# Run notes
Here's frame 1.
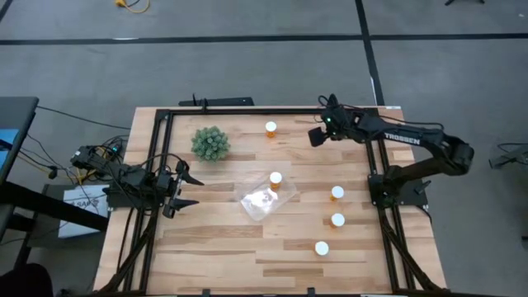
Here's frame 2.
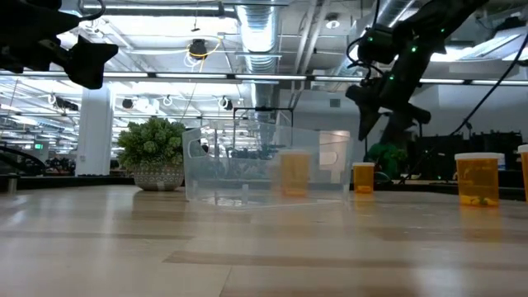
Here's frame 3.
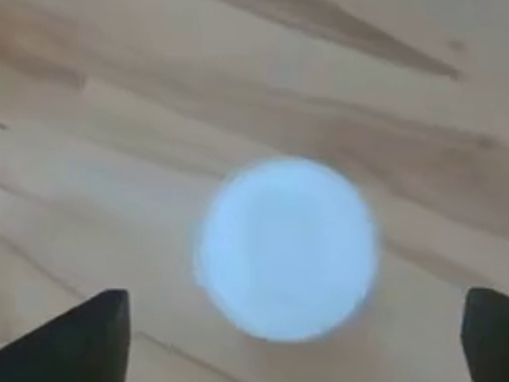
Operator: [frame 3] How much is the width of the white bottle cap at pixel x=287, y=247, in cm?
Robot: 4.6 centimetres.
